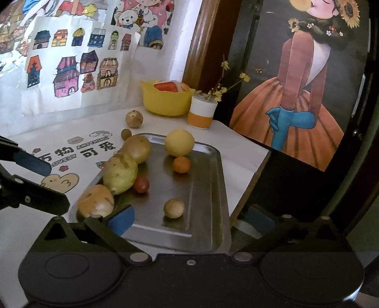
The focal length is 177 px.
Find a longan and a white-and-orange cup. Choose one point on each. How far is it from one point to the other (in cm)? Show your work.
Longan: pixel (173, 208), depth ~ 21.9 cm
White-and-orange cup: pixel (201, 114), depth ~ 52.8 cm
Gap across the image ~ 21.6 cm
Depth gap = 52.8 - 21.9 = 30.9 cm
Distance = sqrt(gap across the image**2 + depth gap**2) = sqrt(21.6**2 + 30.9**2) = 37.7 cm
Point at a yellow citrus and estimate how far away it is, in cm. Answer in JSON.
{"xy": [179, 142], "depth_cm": 34.6}
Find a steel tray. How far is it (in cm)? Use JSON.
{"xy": [208, 180], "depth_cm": 31.9}
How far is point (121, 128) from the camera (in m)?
0.443
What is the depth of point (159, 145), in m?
0.405
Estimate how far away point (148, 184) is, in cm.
25.9
